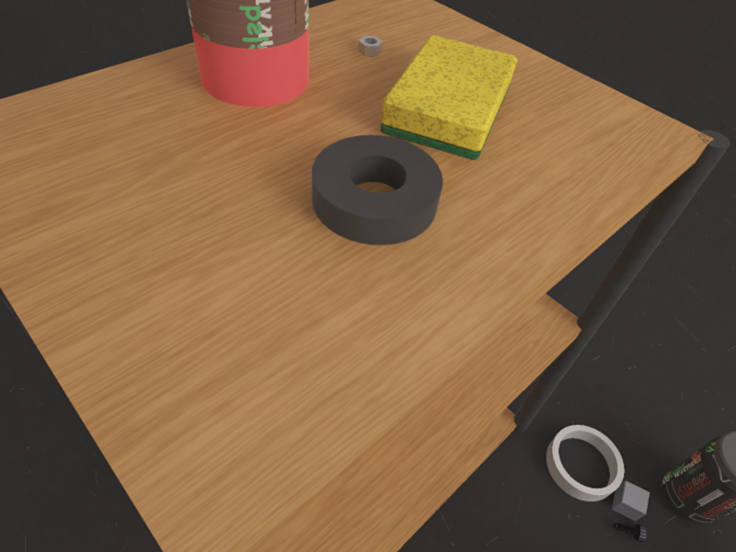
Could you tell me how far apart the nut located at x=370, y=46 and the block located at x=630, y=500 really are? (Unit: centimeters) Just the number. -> 60.1
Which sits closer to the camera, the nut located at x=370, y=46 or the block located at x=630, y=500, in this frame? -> nut
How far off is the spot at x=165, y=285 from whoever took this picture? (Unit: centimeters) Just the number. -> 24.8
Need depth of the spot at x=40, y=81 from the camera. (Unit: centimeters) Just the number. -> 118.0
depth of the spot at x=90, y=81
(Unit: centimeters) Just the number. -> 35.5
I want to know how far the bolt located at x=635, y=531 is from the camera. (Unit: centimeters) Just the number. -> 63.2
